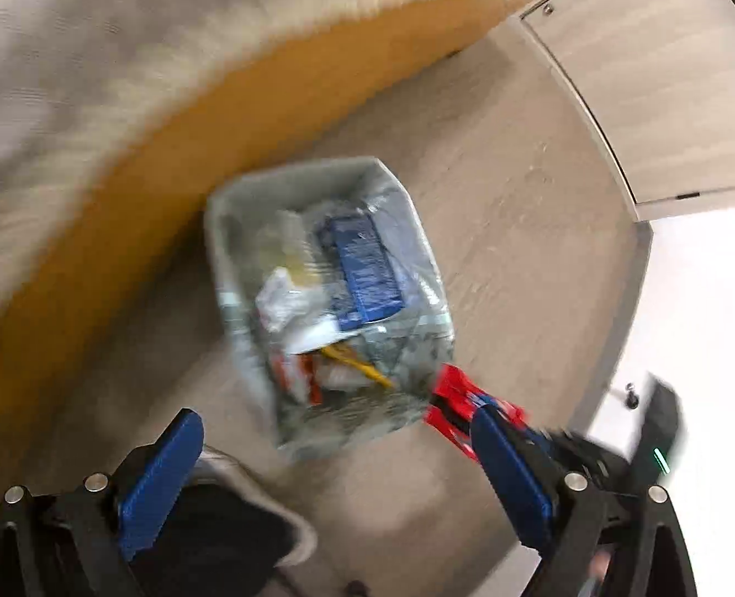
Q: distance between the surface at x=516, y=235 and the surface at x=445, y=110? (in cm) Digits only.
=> 29.0
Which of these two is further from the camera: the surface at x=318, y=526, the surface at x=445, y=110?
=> surface at x=445, y=110
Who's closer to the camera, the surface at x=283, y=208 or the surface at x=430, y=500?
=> surface at x=283, y=208
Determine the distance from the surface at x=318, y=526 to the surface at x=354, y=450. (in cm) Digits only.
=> 14.8
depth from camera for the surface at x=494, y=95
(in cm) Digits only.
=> 67.0
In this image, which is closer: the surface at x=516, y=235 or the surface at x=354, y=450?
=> surface at x=354, y=450
